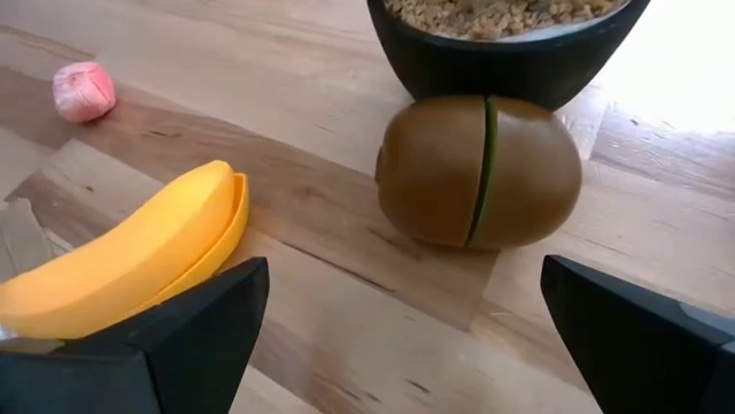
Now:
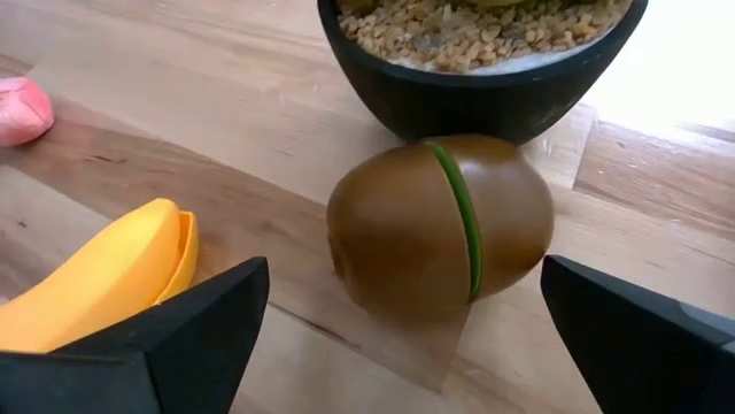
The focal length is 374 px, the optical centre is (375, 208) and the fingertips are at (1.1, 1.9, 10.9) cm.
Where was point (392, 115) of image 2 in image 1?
[429, 83]
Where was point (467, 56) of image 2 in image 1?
[499, 26]
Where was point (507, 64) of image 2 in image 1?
[533, 33]
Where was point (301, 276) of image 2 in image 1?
[339, 232]
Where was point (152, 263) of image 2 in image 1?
[212, 214]
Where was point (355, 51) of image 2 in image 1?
[399, 24]
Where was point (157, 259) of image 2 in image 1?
[216, 210]
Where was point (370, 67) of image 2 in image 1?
[413, 37]
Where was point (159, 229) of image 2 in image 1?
[216, 187]
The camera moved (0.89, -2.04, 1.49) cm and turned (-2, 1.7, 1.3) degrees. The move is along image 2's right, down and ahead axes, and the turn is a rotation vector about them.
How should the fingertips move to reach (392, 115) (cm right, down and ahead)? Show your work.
Match in image 1: (429, 83)
Lens distortion: small
Without the rotation = (429, 83) rotated by (2, -1.7, -1.3) degrees = (415, 68)
Parallax in y = 68 - 115 = -47 px
Pixels from centre = 68 - 208 = -140 px
Depth = (focal length * move down - pixels from centre * move ahead) / parallax = (374 * (-2.04) - (-140) * 1.49) / (-47) = (-762.96 - (-208.6)) / (-47) = -554.36 / (-47) = 11.8 cm
Right of the camera = (x - centre x) * depth / focal length = (392 - 375) * 11.8 / 374 = 0.5 cm
Down from the camera = (y - centre y) * depth / focal length = (115 - 208) * 11.8 / 374 = -2.9 cm
Offset = (right, down, depth) - fingertips = (0.5, -2.9, 11.8) - (1.1, 1.9, 10.9) = (-0.6, -4.8, 0.9) cm
Between the fingers? no
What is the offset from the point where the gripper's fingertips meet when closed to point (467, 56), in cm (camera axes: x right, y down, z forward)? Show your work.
Match in image 1: (499, 26)
Lens distortion: small
Without the rotation = (499, 26) rotated by (2, -1.7, -1.3) degrees = (485, 9)
Parallax in y = 9 - 56 = -47 px
Pixels from centre = 9 - 208 = -199 px
Depth = (focal length * move down - pixels from centre * move ahead) / parallax = (374 * (-2.04) - (-199) * 1.49) / (-47) = (-762.96 - (-296.51)) / (-47) = -466.45 / (-47) = 9.9 cm
Right of the camera = (x - centre x) * depth / focal length = (467 - 375) * 9.9 / 374 = 2.4 cm
Down from the camera = (y - centre y) * depth / focal length = (56 - 208) * 9.9 / 374 = -4.0 cm
Offset = (right, down, depth) - fingertips = (2.4, -4.0, 9.9) - (1.1, 1.9, 10.9) = (1.3, -5.9, -1.0) cm
Between the fingers? no
